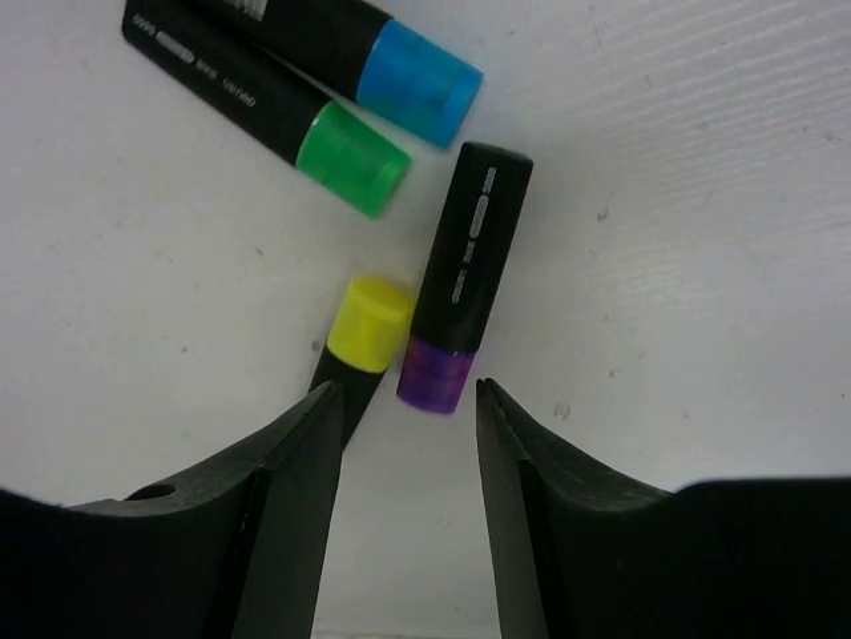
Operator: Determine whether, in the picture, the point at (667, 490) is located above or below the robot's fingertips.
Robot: Below.
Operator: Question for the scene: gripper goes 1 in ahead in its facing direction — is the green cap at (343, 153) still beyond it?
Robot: Yes.
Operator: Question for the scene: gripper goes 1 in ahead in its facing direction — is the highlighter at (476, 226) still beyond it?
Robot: Yes.
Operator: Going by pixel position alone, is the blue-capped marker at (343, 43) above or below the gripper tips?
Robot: Above.
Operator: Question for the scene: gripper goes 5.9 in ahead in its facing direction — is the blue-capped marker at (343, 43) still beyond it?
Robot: No.
